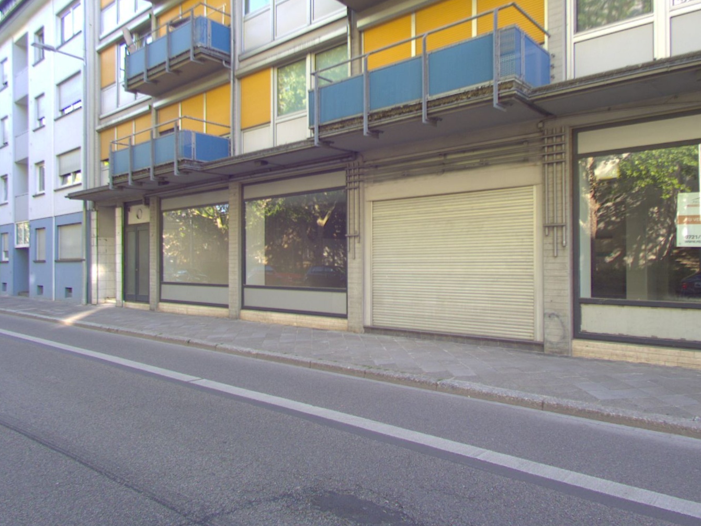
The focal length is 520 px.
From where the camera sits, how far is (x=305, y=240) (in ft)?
66.9

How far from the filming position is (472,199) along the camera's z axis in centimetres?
900

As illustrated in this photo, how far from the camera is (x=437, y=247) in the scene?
9.48m

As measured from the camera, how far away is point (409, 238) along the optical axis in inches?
387

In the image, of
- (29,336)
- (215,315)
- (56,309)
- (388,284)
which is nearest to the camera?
(388,284)

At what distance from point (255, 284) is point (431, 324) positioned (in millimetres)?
5503

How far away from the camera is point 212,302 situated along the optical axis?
1390cm

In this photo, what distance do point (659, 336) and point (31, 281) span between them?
77.7 ft

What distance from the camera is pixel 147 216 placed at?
16144 millimetres

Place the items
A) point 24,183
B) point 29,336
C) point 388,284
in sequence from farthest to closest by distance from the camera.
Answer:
point 24,183 > point 29,336 > point 388,284

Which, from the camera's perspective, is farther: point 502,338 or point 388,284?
point 388,284

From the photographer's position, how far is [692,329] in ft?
23.0

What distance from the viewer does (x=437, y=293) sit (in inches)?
372

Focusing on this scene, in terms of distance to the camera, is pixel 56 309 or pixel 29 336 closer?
pixel 29 336

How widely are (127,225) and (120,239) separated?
0.52 m

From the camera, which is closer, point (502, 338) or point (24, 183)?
point (502, 338)

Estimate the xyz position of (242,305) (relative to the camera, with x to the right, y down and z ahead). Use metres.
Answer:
(-2.72, 1.05, 13.09)

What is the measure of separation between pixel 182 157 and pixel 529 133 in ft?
25.6

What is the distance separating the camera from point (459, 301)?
9.18 meters

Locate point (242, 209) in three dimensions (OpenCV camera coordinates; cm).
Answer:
(-272, -132, 1305)

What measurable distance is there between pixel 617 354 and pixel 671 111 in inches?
130

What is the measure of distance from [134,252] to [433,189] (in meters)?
11.2

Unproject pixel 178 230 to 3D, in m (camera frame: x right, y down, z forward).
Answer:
(-5.36, -0.99, 16.13)
